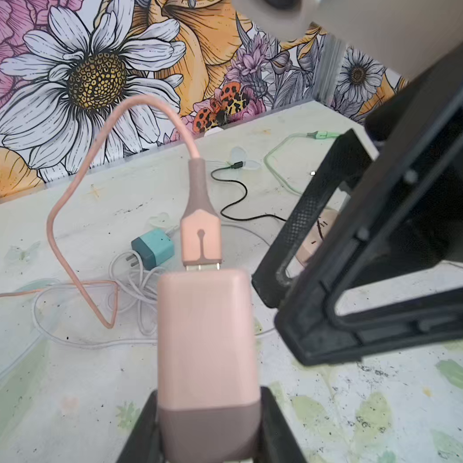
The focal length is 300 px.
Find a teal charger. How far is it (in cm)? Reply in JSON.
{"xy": [153, 251], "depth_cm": 39.1}
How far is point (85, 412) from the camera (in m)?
0.29
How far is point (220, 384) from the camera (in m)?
0.07
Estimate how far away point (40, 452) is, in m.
0.27
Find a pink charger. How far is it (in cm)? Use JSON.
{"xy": [206, 332], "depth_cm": 7.7}
